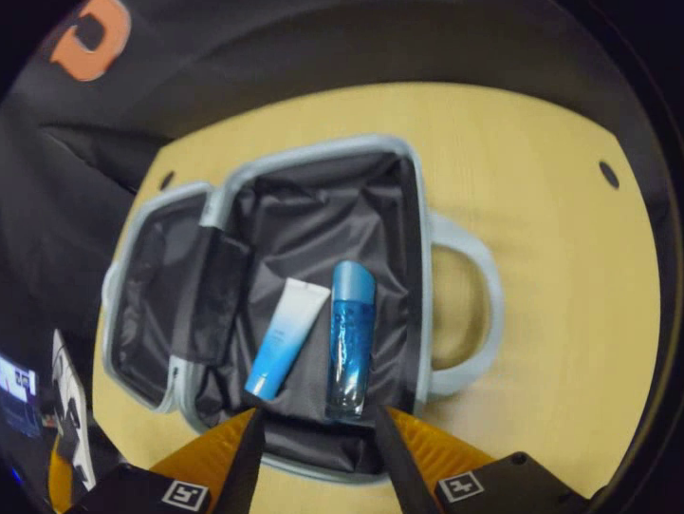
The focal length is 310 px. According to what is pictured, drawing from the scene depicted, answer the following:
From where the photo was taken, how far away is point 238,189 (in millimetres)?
345

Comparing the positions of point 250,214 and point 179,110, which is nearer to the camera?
point 250,214

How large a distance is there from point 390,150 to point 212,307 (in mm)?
251

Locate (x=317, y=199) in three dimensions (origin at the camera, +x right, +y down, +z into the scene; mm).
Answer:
(-25, -72, 335)

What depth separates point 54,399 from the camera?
1.072 ft

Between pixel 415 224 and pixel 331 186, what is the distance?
12.0cm

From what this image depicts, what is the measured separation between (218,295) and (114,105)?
1.520 feet

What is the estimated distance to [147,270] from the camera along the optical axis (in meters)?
0.384

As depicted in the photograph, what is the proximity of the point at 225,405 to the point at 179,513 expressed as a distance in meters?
0.273

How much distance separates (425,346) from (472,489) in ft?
0.497

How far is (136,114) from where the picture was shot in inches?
16.93

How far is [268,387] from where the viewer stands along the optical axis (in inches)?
10.37

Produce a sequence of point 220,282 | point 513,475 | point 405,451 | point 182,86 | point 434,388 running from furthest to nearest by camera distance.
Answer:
point 182,86 > point 220,282 > point 434,388 > point 405,451 > point 513,475

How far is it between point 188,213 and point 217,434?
359 millimetres

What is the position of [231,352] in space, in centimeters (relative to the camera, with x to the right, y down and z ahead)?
(-11.8, 11.5, 30.6)

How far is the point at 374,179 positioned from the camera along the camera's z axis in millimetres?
305

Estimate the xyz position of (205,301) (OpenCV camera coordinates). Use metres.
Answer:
(-0.139, 0.048, 0.294)

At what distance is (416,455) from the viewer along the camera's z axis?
0.294 ft

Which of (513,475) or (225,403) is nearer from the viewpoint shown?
(513,475)

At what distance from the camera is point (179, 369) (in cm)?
27.5

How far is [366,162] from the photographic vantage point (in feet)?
0.975

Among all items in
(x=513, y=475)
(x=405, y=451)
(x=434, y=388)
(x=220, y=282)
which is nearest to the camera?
(x=513, y=475)

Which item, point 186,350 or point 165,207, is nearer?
point 186,350
